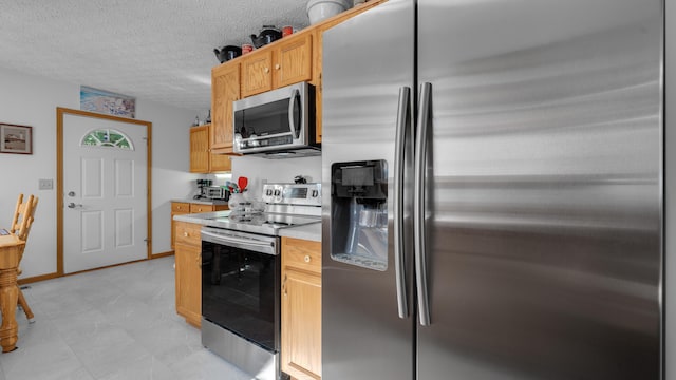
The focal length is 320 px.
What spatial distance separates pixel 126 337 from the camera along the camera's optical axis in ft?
7.71

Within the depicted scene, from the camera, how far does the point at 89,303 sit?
3.01 meters

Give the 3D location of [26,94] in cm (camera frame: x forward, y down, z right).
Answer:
(358, -108, -352)

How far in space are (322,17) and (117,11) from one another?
5.04 feet

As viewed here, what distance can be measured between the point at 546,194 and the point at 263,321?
152 centimetres

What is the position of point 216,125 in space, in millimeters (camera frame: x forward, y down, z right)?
(2725, -560, -1052)

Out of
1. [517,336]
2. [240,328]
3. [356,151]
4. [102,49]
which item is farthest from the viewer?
[102,49]

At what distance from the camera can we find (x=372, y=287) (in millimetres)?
1141

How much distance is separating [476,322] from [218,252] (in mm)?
1611

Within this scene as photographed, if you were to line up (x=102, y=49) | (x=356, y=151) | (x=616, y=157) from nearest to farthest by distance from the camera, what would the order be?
(x=616, y=157), (x=356, y=151), (x=102, y=49)

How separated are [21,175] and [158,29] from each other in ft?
8.58

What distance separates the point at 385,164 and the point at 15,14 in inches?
121

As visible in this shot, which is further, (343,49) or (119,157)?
(119,157)

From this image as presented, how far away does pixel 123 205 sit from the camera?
4.41 m

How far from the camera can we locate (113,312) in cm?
280

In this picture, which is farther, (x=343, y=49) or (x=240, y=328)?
(x=240, y=328)

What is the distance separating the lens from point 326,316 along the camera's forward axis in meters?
1.30

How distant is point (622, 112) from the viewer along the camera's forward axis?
71 cm

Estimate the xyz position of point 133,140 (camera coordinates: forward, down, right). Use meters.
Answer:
(4.48, -0.70, -2.90)

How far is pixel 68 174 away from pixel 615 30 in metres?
5.08

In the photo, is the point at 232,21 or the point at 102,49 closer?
the point at 232,21

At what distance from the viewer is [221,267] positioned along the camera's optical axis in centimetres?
200

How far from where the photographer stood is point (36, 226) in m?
3.68
